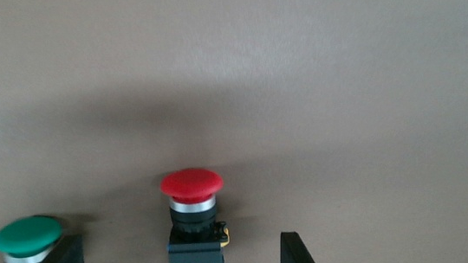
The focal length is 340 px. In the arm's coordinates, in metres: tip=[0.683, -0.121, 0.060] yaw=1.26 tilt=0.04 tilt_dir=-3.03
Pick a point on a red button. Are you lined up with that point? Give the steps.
Red button: at (191, 237)
Spot straight below the gripper: (186, 209)
Offset right in the picture ≈ 0.002 m
Offset up in the picture ≈ -0.020 m
Picture right, in the arm's axes = (cos(yaw), sin(yaw)) = (cos(1.26), sin(1.26)) = (0.306, 0.952)
Picture up, in the arm's axes = (-sin(yaw), cos(yaw)) = (-0.952, 0.306)
Move = offset right * picture right + offset up * picture up = 0.002 * (0.306, 0.952) + (-0.020) * (-0.952, 0.306) = (0.020, -0.004) m
Target = tip + move = (0.683, -0.121) + (0.020, -0.004) = (0.703, -0.125) m
Distance to move = sqrt(0.020^2 + (-0.004)^2) = 0.02040 m
Lined up (within 0.02 m)? 0.02040 >= 0.02, so no
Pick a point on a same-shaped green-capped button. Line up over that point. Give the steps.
Same-shaped green-capped button: at (27, 242)
Spot straight below the gripper: (186, 209)
Offset right in the picture ≈ -0.100 m
Offset up in the picture ≈ -0.022 m
Picture right, in the arm's axes = (cos(yaw), sin(yaw)) = (cos(1.26), sin(1.26)) = (0.306, 0.952)
Picture up, in the arm's axes = (-sin(yaw), cos(yaw)) = (-0.952, 0.306)
Move = offset right * picture right + offset up * picture up = -0.100 * (0.306, 0.952) + (-0.022) * (-0.952, 0.306) = (-0.010, -0.102) m
Target = tip + move = (0.683, -0.121) + (-0.010, -0.102) = (0.673, -0.223) m
Distance to move = sqrt((-0.010)^2 + (-0.102)^2) = 0.102 m
Lined up to begin with (within 0.02 m)? 0.102 >= 0.02, so no
